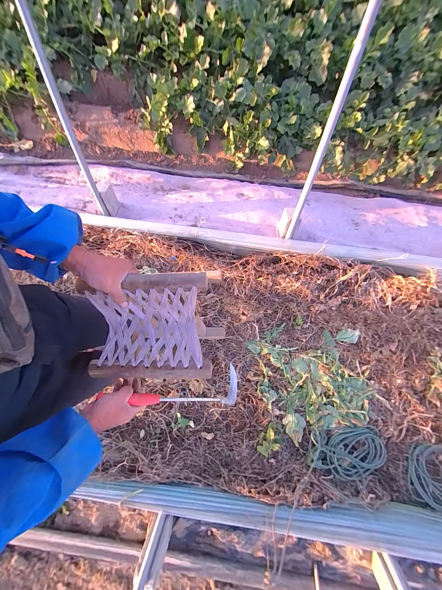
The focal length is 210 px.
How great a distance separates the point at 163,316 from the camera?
0.47 metres

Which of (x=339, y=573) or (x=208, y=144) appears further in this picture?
(x=208, y=144)

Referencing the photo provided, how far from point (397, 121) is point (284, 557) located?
7.802ft

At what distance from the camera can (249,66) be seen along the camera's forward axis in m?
1.28

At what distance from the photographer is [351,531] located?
0.88m

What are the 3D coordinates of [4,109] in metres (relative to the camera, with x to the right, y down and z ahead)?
(-1.447, -1.238, 1.379)

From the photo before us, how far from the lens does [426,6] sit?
4.426 feet

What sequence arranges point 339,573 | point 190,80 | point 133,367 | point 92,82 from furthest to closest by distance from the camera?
1. point 92,82
2. point 190,80
3. point 339,573
4. point 133,367

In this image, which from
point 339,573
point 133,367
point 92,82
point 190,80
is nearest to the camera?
point 133,367

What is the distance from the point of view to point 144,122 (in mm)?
1420

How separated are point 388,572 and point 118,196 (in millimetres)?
2188

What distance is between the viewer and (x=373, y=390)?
111.6 centimetres

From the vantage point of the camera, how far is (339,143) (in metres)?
1.31

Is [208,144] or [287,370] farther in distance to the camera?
[208,144]

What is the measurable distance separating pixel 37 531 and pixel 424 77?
3.29m

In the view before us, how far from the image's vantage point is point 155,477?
37.42 inches

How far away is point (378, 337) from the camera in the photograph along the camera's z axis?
3.785ft

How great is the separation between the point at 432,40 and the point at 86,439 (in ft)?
8.59

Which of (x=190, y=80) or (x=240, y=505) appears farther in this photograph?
(x=190, y=80)

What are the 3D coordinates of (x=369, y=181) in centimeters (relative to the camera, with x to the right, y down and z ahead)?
(106.7, -81.2, 148.1)

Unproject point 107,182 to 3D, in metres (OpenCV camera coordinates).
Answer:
(-0.728, -0.721, 1.324)

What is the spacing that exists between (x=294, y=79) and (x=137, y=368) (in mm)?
1936

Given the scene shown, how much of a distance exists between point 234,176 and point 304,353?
1282 mm
